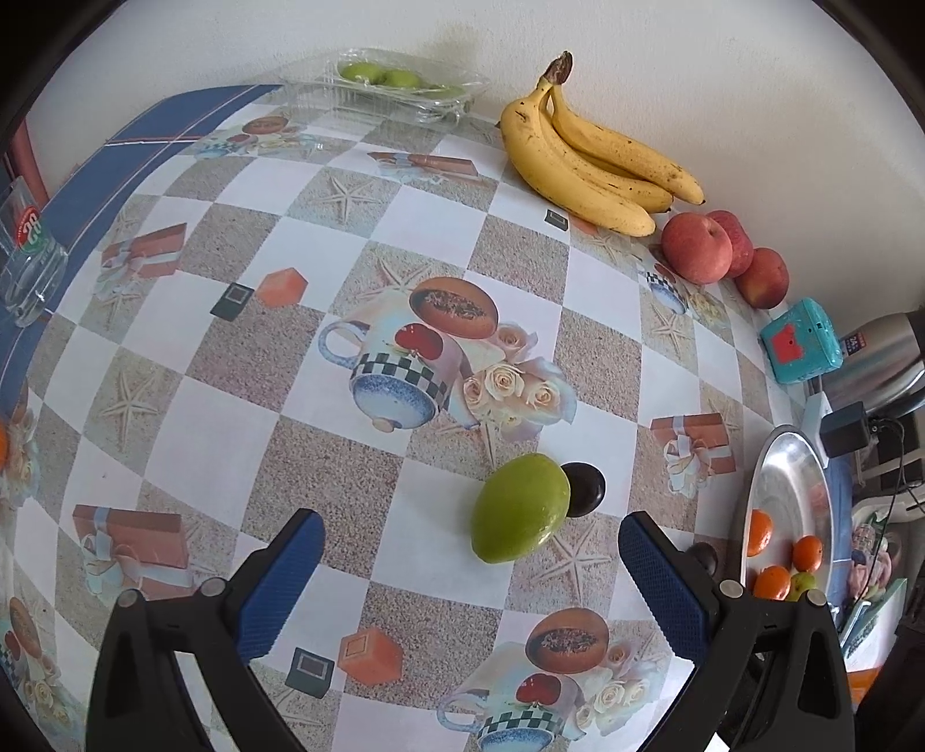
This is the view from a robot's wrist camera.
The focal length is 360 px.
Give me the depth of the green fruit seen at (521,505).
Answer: The green fruit seen at (521,505) sits about 0.141 meters away.
